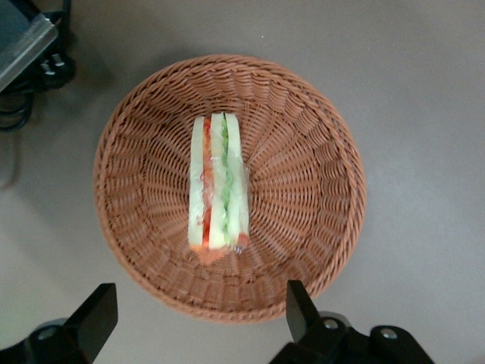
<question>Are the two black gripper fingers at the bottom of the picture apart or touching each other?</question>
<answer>They are apart.</answer>
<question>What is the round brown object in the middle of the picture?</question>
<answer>A woven wicker basket.</answer>
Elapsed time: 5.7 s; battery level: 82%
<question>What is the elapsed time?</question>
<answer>The elapsed time is 5.7 s.</answer>
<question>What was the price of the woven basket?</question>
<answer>The photo cannot show that.</answer>
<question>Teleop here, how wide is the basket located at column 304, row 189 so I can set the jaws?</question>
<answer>The real width of the basket located at column 304, row 189 is roughly 11 in.</answer>
